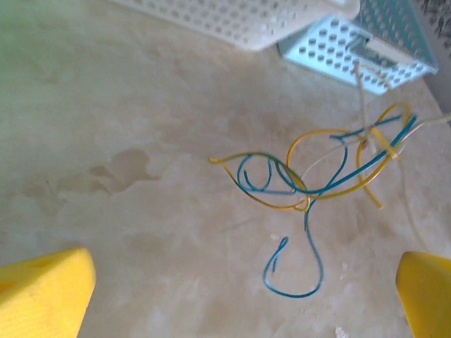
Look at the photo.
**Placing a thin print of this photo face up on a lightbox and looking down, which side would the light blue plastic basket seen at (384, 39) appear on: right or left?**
right

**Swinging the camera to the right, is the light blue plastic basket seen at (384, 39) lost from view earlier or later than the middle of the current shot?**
later

